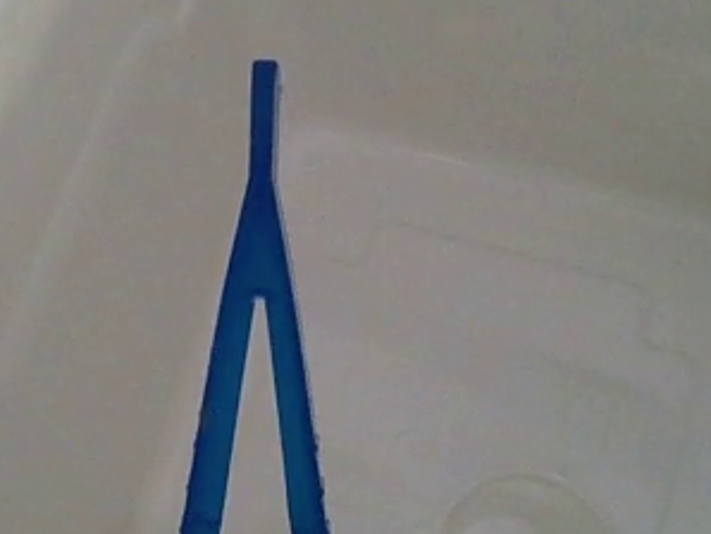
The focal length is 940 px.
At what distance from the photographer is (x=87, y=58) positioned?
0.681 feet

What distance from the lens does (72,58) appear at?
7.95 inches

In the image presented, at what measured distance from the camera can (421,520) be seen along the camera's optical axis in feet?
1.003

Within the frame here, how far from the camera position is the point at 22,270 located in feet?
0.658

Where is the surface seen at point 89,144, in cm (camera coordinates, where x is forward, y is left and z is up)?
(21.8, 6.3, 2.9)

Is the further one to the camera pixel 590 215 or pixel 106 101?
pixel 590 215

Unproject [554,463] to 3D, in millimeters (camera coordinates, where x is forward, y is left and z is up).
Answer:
(311, -64, -64)

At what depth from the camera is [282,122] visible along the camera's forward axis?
0.353 meters

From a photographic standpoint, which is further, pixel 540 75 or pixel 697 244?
pixel 697 244

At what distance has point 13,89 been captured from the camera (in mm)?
182

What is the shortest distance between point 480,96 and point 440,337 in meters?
0.080

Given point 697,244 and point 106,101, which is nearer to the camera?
point 106,101

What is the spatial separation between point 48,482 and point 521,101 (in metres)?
0.186

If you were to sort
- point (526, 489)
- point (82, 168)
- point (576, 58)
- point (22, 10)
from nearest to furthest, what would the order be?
point (22, 10)
point (82, 168)
point (576, 58)
point (526, 489)

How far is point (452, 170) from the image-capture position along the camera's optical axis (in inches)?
13.69

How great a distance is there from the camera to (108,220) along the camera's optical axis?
0.237 metres

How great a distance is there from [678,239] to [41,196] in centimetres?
22.2

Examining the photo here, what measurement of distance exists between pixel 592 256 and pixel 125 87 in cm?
17.8

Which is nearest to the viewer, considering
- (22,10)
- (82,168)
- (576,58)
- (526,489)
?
(22,10)

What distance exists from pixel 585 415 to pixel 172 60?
6.86 inches

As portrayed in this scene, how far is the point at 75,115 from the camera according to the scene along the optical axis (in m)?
0.208

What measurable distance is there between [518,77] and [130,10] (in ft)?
0.425

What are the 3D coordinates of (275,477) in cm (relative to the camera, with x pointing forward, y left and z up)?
(31.1, 2.7, -7.1)
